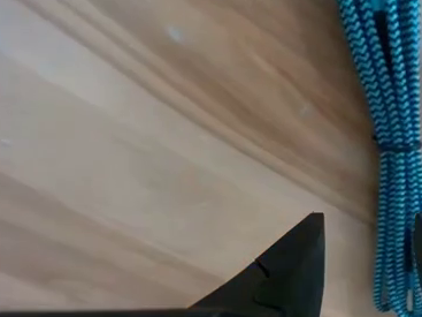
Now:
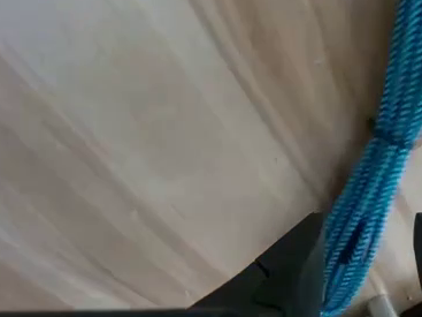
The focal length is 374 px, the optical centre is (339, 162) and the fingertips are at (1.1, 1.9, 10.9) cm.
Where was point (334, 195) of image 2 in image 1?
[376, 215]
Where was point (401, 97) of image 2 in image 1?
[386, 108]
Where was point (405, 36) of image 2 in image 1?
[361, 55]
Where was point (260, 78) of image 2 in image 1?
[263, 145]
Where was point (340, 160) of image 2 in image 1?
[369, 182]
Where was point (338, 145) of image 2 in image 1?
[359, 170]
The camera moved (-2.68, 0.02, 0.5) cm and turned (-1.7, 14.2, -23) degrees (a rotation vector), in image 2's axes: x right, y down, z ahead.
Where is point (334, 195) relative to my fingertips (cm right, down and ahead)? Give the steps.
In image 1: (376, 215)
Lens distortion: small
Without the rotation = (376, 215) rotated by (1.7, -14.2, 23) degrees = (263, 196)
Disparity in x = 263 - 334 = -71 px
Pixels from centre = 263 - 339 = -76 px
Depth = (focal length · move right - pixels from centre · move ahead) / disparity = (374 · (-2.68) - (-76) · 0.5) / (-71) = (-1002.32 - (-38)) / (-71) = -964.32 / (-71) = 13.6 cm
Right of the camera = (x - centre x) · depth / focal length = (334 - 339) · 13.6 / 374 = -0.2 cm
Down from the camera = (y - centre y) · depth / focal length = (195 - 162) · 13.6 / 374 = 1.2 cm
From the fingertips = (right, down, depth) - fingertips = (-0.2, 1.2, 13.6) - (1.1, 1.9, 10.9) = (-1.3, -0.7, 2.7) cm
Between the fingers? no
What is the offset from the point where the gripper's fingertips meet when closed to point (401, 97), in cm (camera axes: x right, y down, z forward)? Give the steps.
In image 1: (386, 108)
Lens distortion: small
Without the rotation = (386, 108) rotated by (1.7, -14.2, 23) degrees = (315, 102)
Disparity in x = 315 - 401 = -86 px
Pixels from centre = 315 - 339 = -24 px
Depth = (focal length · move right - pixels from centre · move ahead) / disparity = (374 · (-2.68) - (-24) · 0.5) / (-86) = (-1002.32 - (-12)) / (-86) = -990.32 / (-86) = 11.5 cm
Right of the camera = (x - centre x) · depth / focal length = (401 - 339) · 11.5 / 374 = 1.9 cm
Down from the camera = (y - centre y) · depth / focal length = (97 - 162) · 11.5 / 374 = -2.0 cm
From the fingertips = (right, down, depth) - fingertips = (1.9, -2.0, 11.5) - (1.1, 1.9, 10.9) = (0.8, -3.9, 0.6) cm
Between the fingers? no
